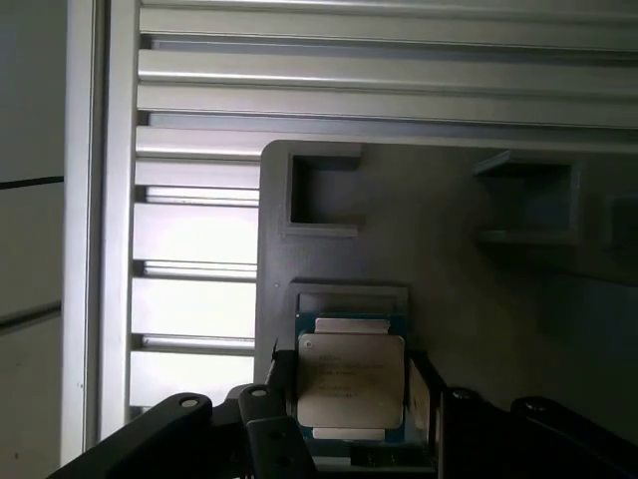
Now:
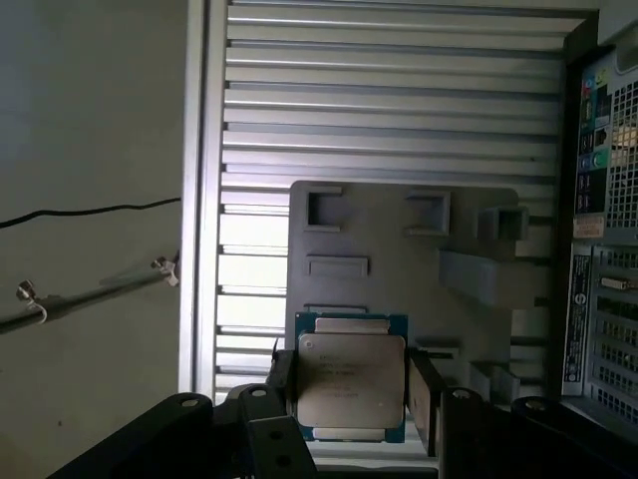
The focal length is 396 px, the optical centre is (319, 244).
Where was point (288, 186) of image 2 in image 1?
[258, 151]
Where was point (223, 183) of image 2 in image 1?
[140, 147]
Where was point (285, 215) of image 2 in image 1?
[252, 204]
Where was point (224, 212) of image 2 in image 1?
[143, 199]
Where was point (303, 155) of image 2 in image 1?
[285, 95]
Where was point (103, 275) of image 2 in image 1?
hidden
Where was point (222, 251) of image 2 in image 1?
[139, 271]
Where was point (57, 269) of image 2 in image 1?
[15, 276]
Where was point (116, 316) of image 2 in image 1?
hidden
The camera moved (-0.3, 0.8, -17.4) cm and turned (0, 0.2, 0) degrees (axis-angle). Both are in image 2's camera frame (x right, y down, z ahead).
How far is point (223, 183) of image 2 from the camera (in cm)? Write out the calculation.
Match in image 1: (140, 147)
Lens distortion: small
Without the rotation = (140, 147) rotated by (0, -0.2, 0) degrees = (138, 147)
Parallax in x = 138 - 223 = -85 px
Pixels from centre = 138 - 319 = -181 px
Depth = (focal length × move right - pixels from centre × move ahead) / parallax = (396 × (-0.3) - (-181) × (-17.4)) / (-85) = (-118.8 - 3149.4) / (-85) = -3268.2 / (-85) = 38.4 cm
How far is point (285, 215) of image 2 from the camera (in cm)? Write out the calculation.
Match in image 1: (252, 204)
Lens distortion: small
Without the rotation = (252, 204) rotated by (0, -0.2, 0) degrees = (251, 204)
Parallax in x = 251 - 285 = -34 px
Pixels from centre = 251 - 319 = -68 px
Depth = (focal length × move right - pixels from centre × move ahead) / parallax = (396 × (-0.3) - (-68) × (-17.4)) / (-34) = (-118.8 - 1183.2) / (-34) = -1302 / (-34) = 38.3 cm
